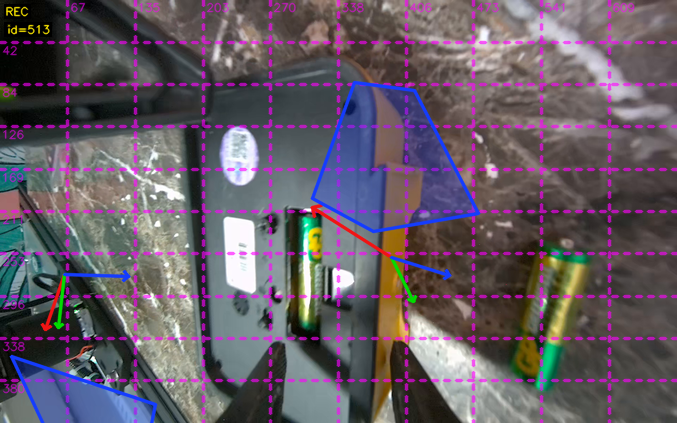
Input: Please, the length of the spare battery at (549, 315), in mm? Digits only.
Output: 46
